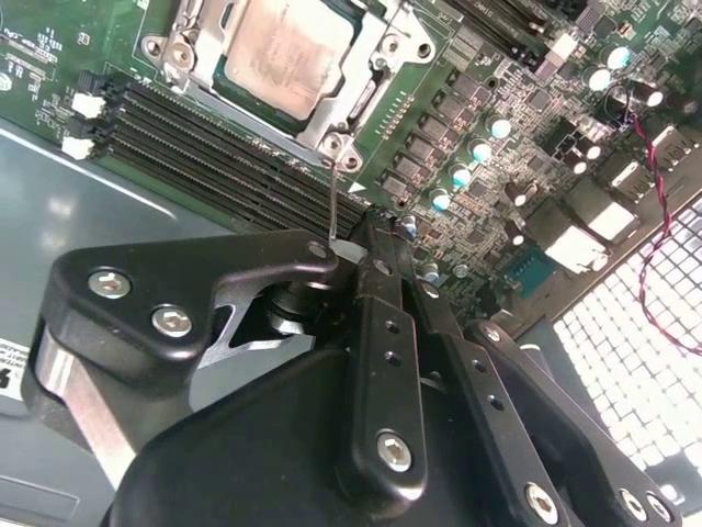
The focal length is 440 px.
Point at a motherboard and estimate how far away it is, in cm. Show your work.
Position in the image: (456, 114)
Endpoints: (75, 158), (679, 158)
Size in pixels = 679 - 75 = 604 px
True size ≈ 25.6 cm
Distance from the camera = focal length · true size / size in pixels = 440 · 25.6 / 604 = 18.6 cm
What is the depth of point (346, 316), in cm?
10.3
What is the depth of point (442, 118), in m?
0.186
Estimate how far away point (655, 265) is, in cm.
17.3
